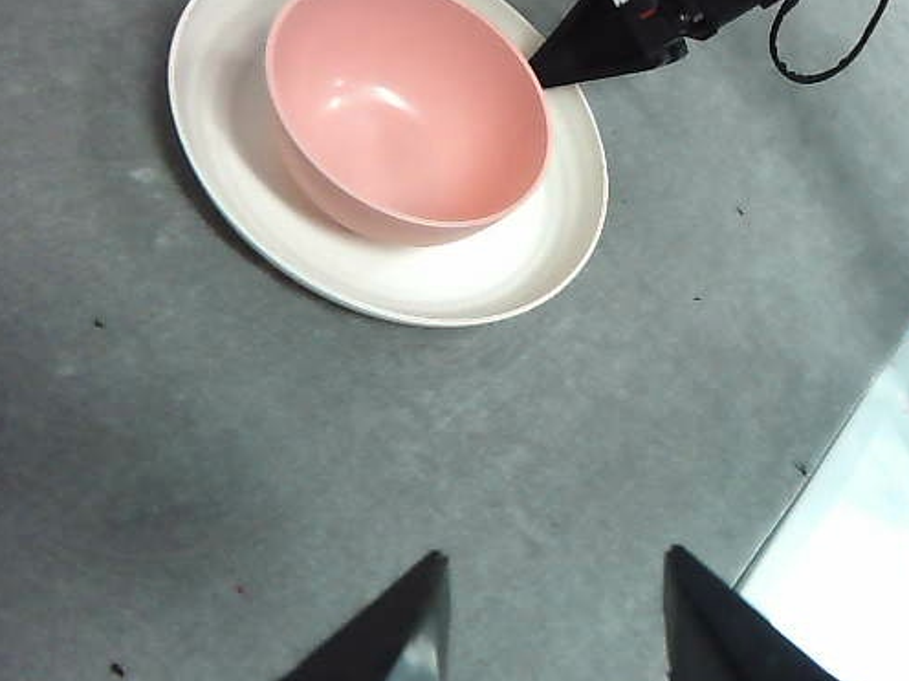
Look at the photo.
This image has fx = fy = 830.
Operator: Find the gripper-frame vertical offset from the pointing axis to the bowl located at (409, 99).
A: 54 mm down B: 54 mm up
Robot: B
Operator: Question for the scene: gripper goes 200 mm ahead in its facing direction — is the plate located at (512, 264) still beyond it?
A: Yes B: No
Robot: A
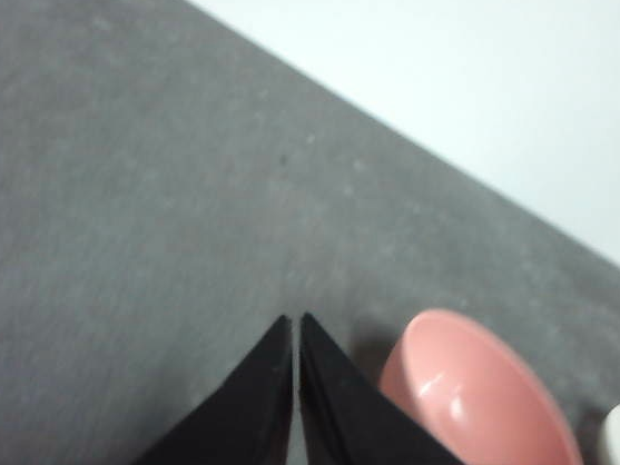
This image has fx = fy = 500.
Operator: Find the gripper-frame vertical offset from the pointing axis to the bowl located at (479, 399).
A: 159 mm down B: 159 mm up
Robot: A
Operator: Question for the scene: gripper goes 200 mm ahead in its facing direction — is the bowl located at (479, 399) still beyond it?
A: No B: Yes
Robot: A
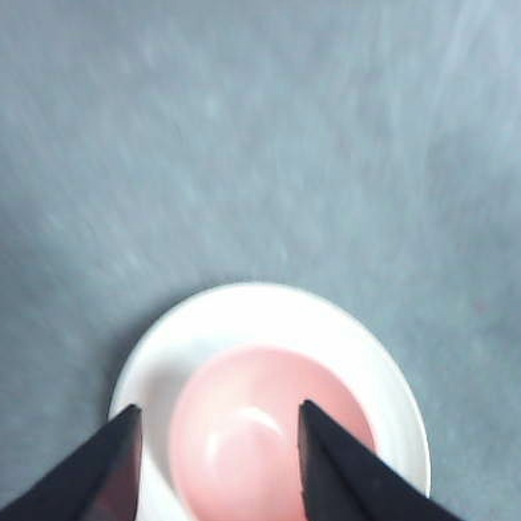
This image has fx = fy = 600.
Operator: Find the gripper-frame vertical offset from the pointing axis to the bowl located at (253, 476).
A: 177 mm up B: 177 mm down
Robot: B
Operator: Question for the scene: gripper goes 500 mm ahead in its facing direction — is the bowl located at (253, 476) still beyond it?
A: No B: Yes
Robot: A
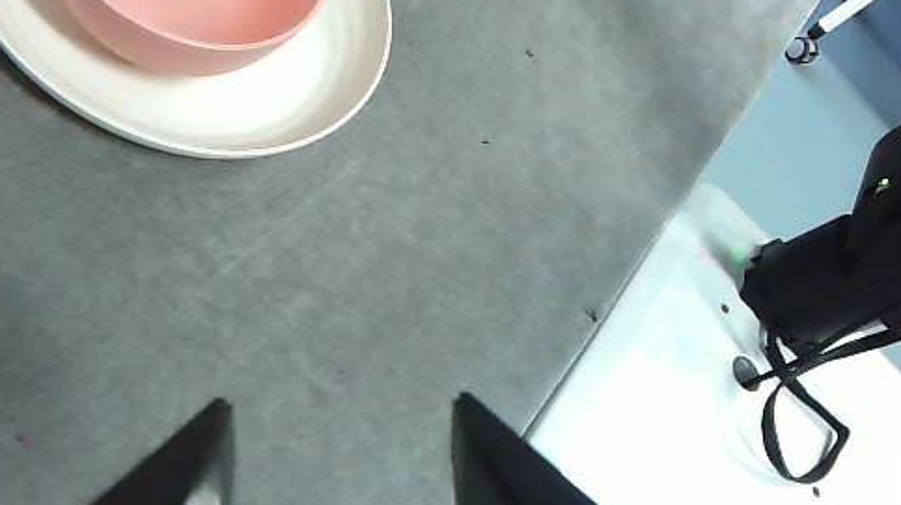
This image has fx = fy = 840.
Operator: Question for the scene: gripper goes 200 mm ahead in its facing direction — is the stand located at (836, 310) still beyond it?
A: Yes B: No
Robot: A
